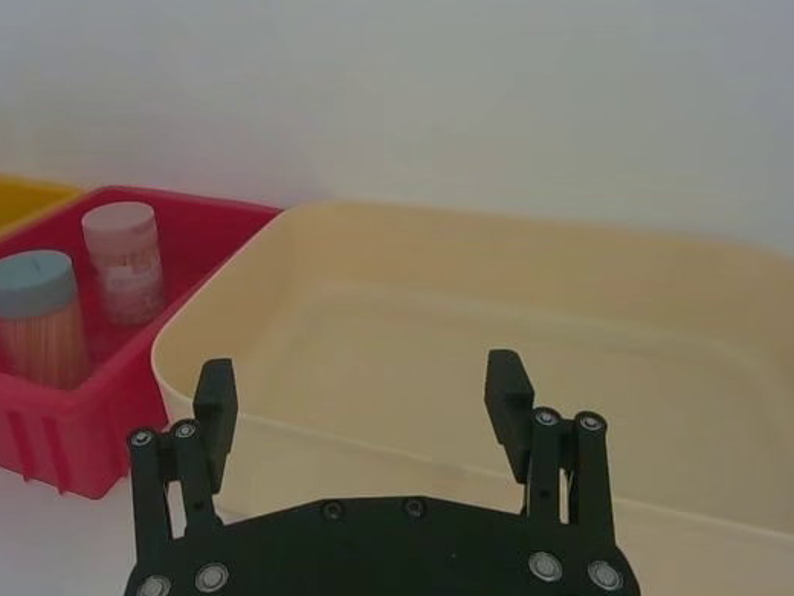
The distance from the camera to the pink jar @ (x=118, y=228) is 40.6 centimetres.
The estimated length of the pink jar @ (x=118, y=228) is 8.7 centimetres.
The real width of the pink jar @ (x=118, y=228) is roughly 4.3 centimetres.
